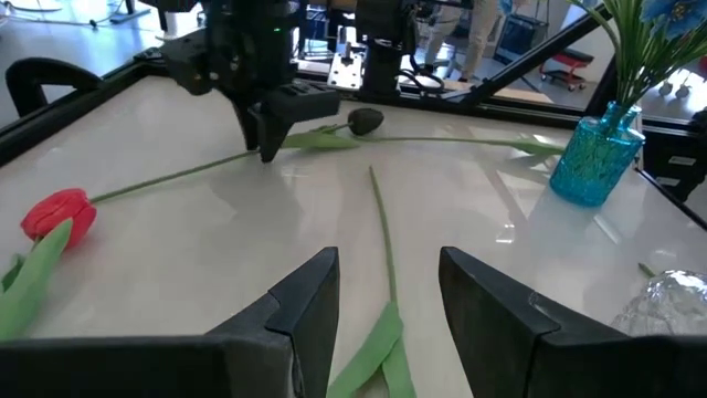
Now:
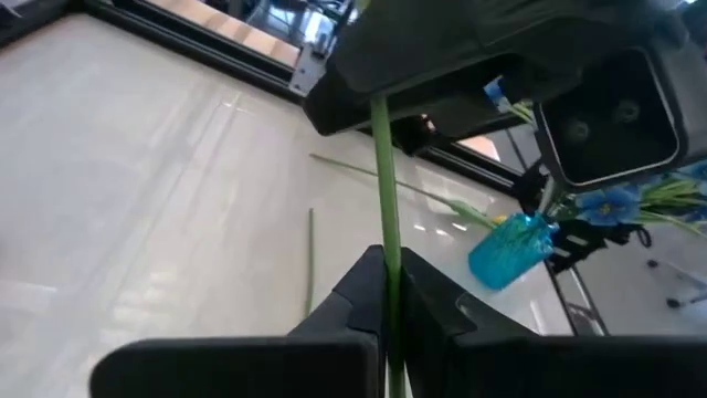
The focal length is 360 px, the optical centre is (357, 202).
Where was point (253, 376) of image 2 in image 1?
on the gripper
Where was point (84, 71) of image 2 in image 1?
[155, 109]
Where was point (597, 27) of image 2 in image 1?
moved
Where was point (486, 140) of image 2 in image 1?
[537, 92]
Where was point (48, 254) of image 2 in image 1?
[145, 229]
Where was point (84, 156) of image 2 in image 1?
[164, 161]
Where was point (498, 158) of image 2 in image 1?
[551, 101]
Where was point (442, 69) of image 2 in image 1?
moved
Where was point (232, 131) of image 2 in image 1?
hidden
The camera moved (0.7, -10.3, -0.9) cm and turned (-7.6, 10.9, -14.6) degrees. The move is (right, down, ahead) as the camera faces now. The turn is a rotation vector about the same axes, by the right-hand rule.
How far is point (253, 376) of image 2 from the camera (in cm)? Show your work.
In image 1: it moves with the camera, so can't triangulate
Estimated depth ≈ 3.6 cm
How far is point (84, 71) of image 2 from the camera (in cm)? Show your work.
In image 1: (155, 109)
Lens distortion: small
With the camera's turn undone = (155, 109) rotated by (7.6, -10.9, 14.6) degrees = (82, -29)
Parallax in y = -29 - 71 = -100 px
Pixels from centre = -29 - 202 = -231 px
Depth = (focal length · move down - pixels from centre · move ahead) / parallax = (360 · (-10.3) - (-231) · (-0.9)) / (-100) = (-3708 - 207.9) / (-100) = -3915.9 / (-100) = 39.2 cm
